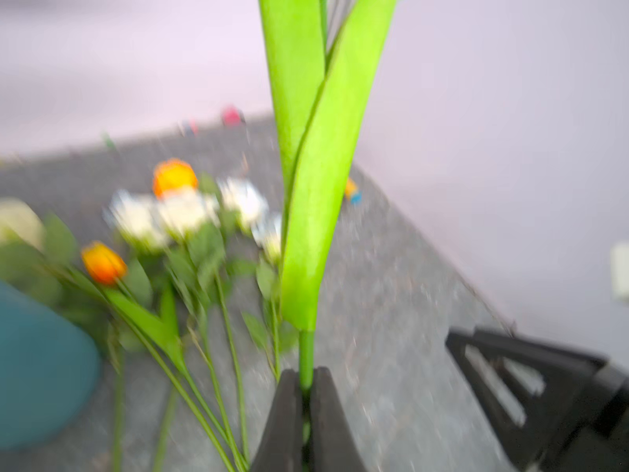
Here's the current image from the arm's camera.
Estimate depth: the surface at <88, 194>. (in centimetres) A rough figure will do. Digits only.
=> 38
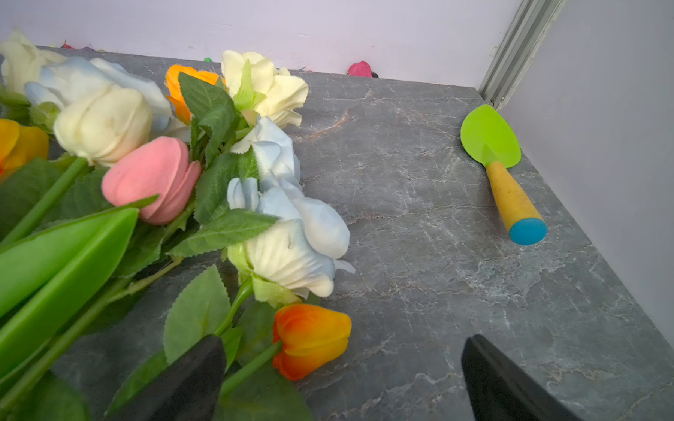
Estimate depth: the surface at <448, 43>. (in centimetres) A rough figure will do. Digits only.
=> 37
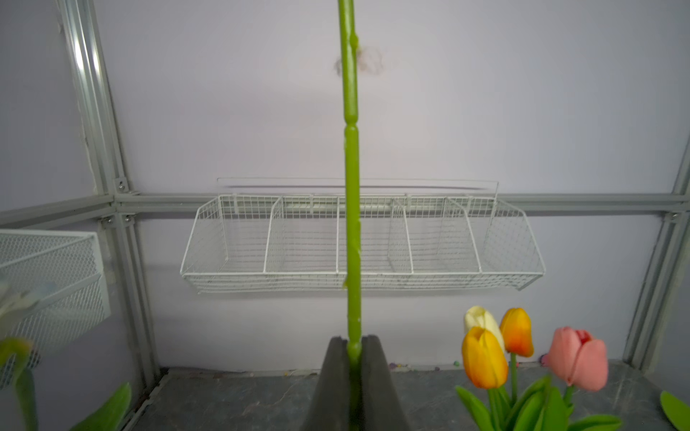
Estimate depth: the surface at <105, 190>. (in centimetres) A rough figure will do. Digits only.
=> 46
